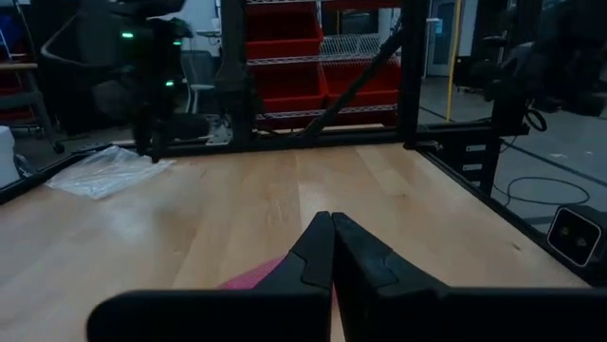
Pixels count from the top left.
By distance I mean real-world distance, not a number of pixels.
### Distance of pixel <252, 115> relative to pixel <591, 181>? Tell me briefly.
Close to 107 in.

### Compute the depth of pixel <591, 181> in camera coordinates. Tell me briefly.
88 in or so.

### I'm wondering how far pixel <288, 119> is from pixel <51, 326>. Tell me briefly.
About 71 in, straight-line.

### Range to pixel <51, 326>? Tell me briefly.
I'd estimate 10 in.

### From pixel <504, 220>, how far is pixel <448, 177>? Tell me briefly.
I'd say 5 in.

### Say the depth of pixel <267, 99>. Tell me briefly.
About 76 in from the camera.

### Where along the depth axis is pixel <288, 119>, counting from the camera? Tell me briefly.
78 in from the camera.

